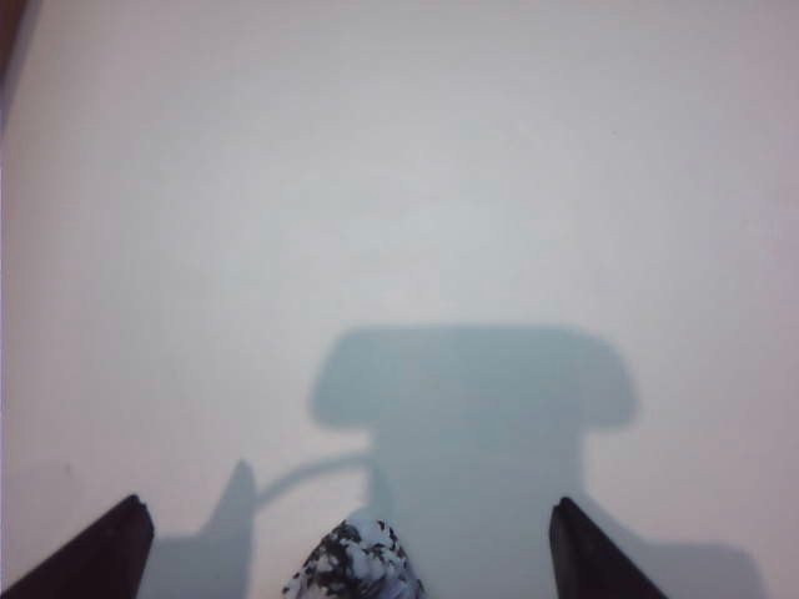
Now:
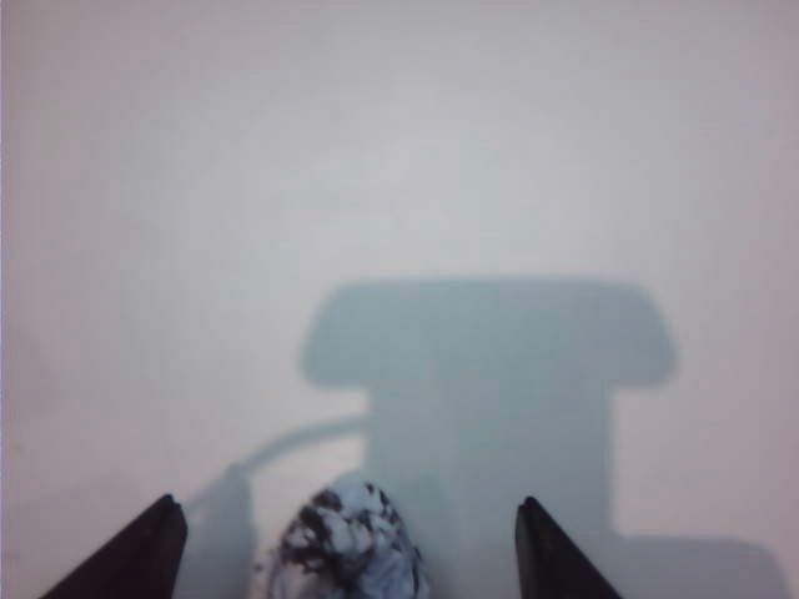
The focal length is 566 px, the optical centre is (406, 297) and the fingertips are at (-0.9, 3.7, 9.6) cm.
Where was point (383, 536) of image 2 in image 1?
[392, 568]
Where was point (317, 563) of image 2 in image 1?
[339, 586]
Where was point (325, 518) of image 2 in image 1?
[347, 548]
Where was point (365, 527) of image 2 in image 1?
[378, 558]
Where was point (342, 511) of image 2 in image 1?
[361, 542]
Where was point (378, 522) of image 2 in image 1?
[389, 555]
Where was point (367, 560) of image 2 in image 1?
[379, 588]
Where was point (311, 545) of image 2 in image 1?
[335, 571]
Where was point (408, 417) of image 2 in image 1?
[406, 457]
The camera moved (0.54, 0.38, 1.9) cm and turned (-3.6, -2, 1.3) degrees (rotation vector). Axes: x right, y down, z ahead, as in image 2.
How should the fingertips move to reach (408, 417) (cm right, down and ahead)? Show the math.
In image 1: (406, 457)
Lens distortion: small
Corrected for the turn = (406, 457) rotated by (3.6, 2, -1.3) degrees = (429, 419)
Disparity in x = 429 - 408 = 21 px
Pixels from centre = 429 - 406 = 23 px
Depth = (focal length × move right - pixels from centre × move ahead) / disparity = (566 × 0.54 - 23 × 1.9) / 21 = (305.64 - 43.7) / 21 = 261.94 / 21 = 12.5 cm
Right of the camera = (x - centre x) × depth / focal length = (408 - 406) × 12.5 / 566 = 0.0 cm
Down from the camera = (y - centre y) × depth / focal length = (417 - 297) × 12.5 / 566 = 2.7 cm
Offset = (right, down, depth) - fingertips = (0.0, 2.7, 12.5) - (-0.9, 3.7, 9.6) = (0.9, -1.0, 2.9) cm
Would closing now pinch that exact spot? no
